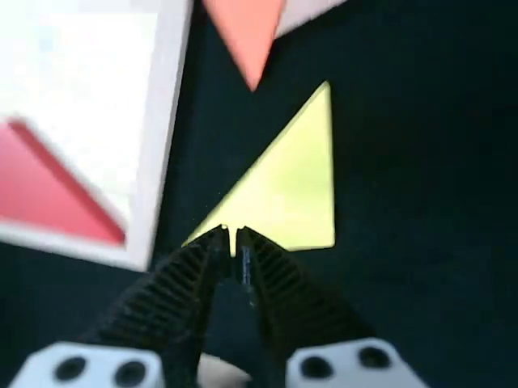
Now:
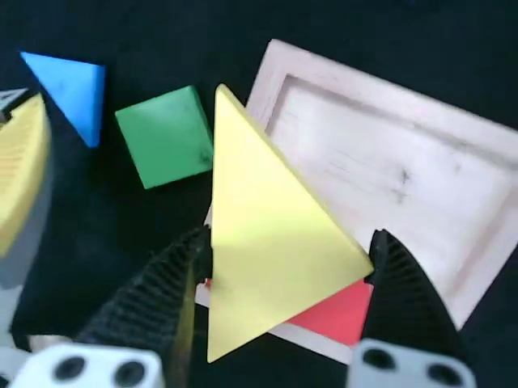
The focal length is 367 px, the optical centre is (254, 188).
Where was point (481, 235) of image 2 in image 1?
[146, 107]
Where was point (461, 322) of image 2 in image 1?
[156, 204]
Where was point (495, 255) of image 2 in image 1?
[160, 127]
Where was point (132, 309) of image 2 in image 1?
on the gripper
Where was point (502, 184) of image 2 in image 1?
[143, 44]
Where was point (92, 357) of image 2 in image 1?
on the gripper
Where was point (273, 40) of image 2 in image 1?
out of view
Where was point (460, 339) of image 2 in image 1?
on the gripper
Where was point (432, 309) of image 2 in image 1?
on the gripper
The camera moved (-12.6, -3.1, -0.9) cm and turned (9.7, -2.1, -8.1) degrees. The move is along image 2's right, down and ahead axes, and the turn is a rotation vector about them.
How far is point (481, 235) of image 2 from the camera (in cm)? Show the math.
Same point in image 1: (146, 107)
Lens distortion: small
Corrected for the turn = (146, 107) rotated by (-9.7, 2.1, 8.1) degrees = (171, 158)
Disparity in x = 171 − 481 = -310 px
Pixels from centre = 171 − 254 = -83 px
Depth = (focal length × move right − pixels from centre × move ahead) ÷ disparity = (367 × (-12.6) − (-83) × (-0.9)) ÷ (-310) = (-4624.2 − 74.7) ÷ (-310) = -4698.9 ÷ (-310) = 15.2 cm
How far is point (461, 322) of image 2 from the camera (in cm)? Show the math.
Same point in image 1: (156, 204)
Lens distortion: small
Corrected for the turn = (156, 204) rotated by (-9.7, 2.1, 8.1) degrees = (163, 253)
Disparity in x = 163 − 461 = -298 px
Pixels from centre = 163 − 254 = -91 px
Depth = (focal length × move right − pixels from centre × move ahead) ÷ disparity = (367 × (-12.6) − (-91) × (-0.9)) ÷ (-298) = (-4624.2 − 81.9) ÷ (-298) = -4706.1 ÷ (-298) = 15.8 cm
